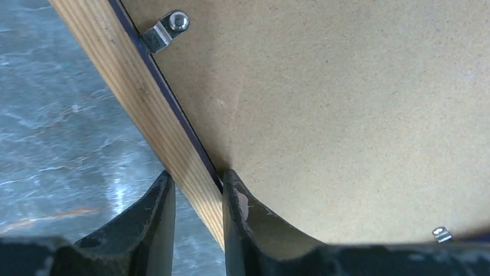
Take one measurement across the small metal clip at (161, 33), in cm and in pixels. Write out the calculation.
Physical span ~ 1.9 cm
Edge pixels: (146, 47), (186, 13)
Apparent span = sqrt((186 - 146)**2 + (47 - 13)**2) = 52 px
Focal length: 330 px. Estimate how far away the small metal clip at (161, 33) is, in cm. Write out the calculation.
Depth = focal length * physical span / apparent span = 330 * 1.9 / 52 = 12.1 cm
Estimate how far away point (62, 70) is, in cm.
12.3
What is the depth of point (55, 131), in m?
0.140
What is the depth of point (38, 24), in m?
0.112
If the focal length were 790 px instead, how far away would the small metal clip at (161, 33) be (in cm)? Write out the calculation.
Depth = focal length * physical span / apparent span = 790 * 1.9 / 52 = 28.9 cm
